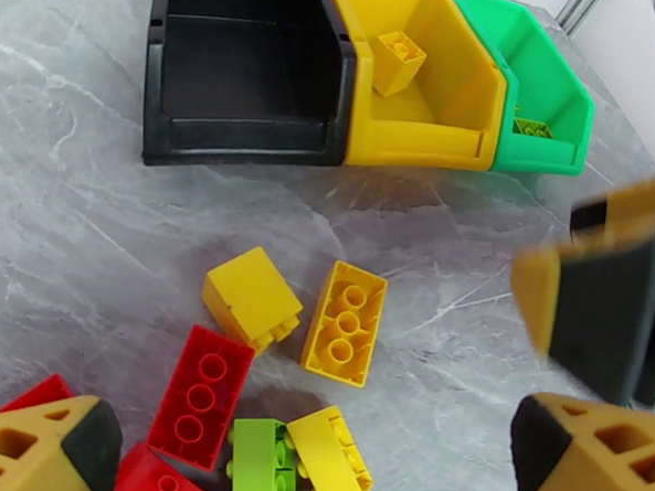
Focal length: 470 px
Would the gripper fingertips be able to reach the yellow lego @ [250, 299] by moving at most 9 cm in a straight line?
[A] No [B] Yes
A

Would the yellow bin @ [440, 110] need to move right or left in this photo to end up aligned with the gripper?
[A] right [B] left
B

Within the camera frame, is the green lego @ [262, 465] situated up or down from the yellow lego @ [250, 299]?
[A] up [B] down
B

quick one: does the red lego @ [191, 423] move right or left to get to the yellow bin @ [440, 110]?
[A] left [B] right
B

